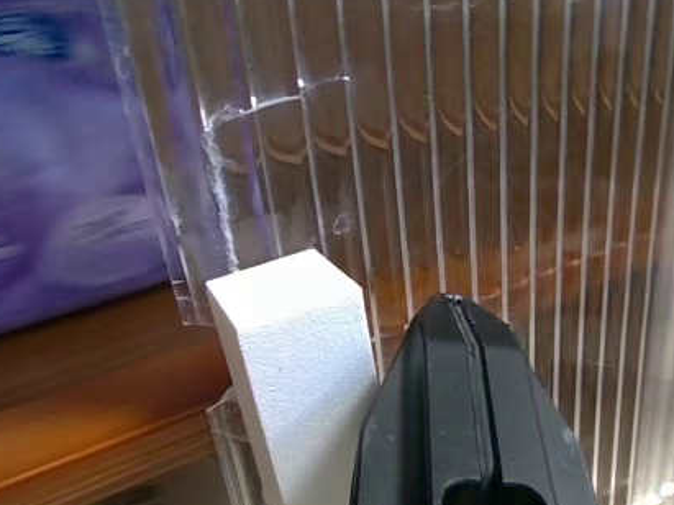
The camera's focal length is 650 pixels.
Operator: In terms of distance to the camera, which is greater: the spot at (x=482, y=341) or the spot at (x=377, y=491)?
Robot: the spot at (x=482, y=341)
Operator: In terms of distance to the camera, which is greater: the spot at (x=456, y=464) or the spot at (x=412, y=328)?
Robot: the spot at (x=412, y=328)
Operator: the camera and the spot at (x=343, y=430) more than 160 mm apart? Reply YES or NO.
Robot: NO
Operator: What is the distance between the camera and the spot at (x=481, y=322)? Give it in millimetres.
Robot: 91 mm
